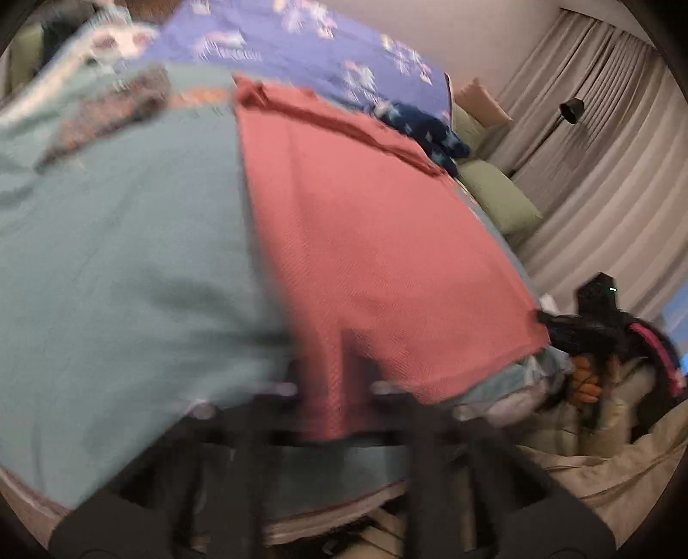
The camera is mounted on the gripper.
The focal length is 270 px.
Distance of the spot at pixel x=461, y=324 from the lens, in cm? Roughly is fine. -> approximately 17 centimeters
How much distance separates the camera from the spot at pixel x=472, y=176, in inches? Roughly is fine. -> approximately 50 inches
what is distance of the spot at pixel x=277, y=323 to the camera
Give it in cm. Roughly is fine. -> approximately 12 centimeters
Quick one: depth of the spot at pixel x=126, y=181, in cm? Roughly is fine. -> approximately 14 centimeters
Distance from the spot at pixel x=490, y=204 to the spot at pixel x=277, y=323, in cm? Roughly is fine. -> approximately 134 centimeters
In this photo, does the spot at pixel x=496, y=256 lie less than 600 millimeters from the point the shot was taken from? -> yes
